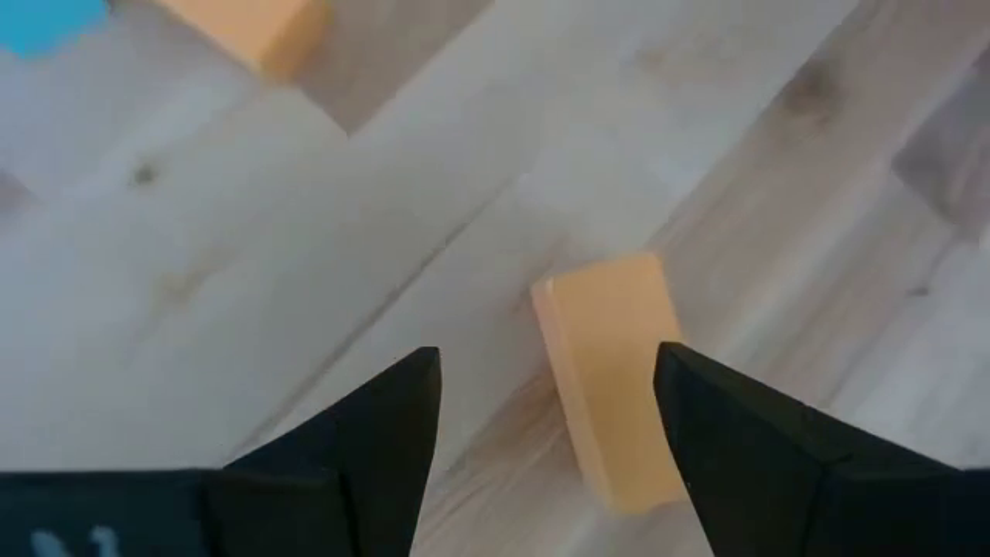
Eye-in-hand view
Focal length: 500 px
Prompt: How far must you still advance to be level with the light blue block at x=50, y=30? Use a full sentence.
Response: Ignoring sideways offset, the light blue block at x=50, y=30 is ahead of the fingertips along the tool axis by 2.4 in.

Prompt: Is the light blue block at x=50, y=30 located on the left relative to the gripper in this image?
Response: yes

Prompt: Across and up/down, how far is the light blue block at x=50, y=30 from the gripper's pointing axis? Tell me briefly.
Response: Go 5.5 in to the left and 2.9 in up.

